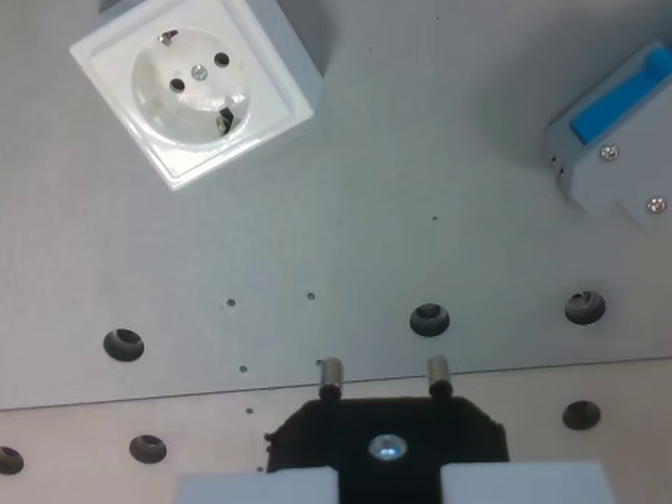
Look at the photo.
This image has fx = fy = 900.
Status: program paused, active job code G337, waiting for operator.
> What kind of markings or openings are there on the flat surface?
It has several large round dark holes and some much smaller dark holes or dots.
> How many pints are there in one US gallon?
There are 8 US pints in one US gallon.
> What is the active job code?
G337
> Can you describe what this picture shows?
A gripper with two metal pins points at a grey metal surface with round holes, where a white power socket sits at the upper left and a grey and blue part sits at the right.
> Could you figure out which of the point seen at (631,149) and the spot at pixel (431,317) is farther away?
The spot at pixel (431,317) is farther.
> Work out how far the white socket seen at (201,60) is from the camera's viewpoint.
About 12.6 in from the camera.
